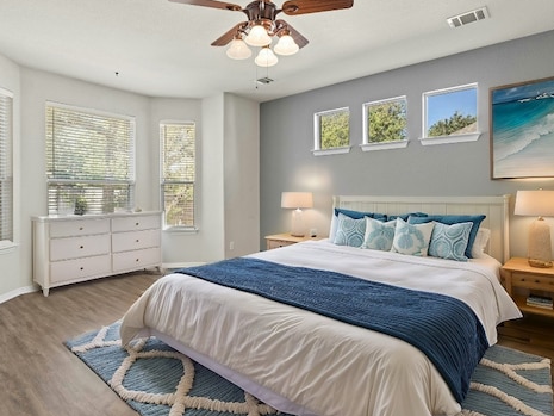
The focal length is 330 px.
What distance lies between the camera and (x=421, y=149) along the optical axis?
393cm

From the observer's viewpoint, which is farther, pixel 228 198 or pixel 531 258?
pixel 228 198

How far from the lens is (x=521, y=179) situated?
331 cm

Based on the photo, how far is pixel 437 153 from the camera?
3813 millimetres

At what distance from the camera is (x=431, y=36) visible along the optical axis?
3196mm

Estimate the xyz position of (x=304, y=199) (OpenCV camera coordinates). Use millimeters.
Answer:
(384, -120, 4698)

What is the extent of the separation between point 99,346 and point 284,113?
13.1 feet

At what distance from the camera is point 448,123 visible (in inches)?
148

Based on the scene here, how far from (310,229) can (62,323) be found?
3.18m

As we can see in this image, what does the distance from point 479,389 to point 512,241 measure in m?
1.90

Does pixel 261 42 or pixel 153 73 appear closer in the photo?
pixel 261 42

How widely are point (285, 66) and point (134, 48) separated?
1683 millimetres

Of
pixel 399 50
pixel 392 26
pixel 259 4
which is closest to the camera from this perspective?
pixel 259 4

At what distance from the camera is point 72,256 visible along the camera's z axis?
13.8ft

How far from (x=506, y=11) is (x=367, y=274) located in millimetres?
2478

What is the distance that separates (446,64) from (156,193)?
14.4 ft

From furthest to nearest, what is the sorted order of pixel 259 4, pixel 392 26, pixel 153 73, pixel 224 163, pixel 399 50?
pixel 224 163
pixel 153 73
pixel 399 50
pixel 392 26
pixel 259 4

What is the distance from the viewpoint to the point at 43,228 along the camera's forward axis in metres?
3.99

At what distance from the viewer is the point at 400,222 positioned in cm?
340

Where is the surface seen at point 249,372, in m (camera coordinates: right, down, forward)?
(-0.15, 0.92, 1.91)

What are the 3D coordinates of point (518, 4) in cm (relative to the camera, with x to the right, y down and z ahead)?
(194, -164, 265)

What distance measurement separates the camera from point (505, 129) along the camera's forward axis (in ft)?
11.0

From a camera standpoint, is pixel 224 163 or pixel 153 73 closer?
pixel 153 73
